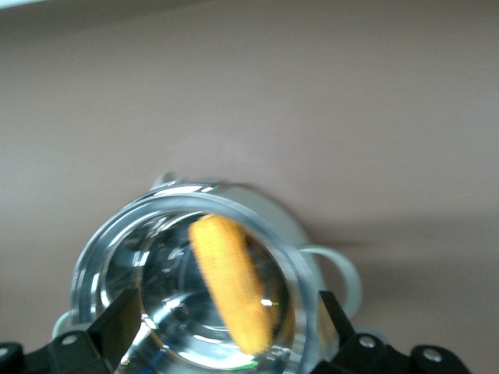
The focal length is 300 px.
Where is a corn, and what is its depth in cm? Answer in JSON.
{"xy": [226, 265], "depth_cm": 29.1}
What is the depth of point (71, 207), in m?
0.438
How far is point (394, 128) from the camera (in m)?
0.358
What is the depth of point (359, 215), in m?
0.366
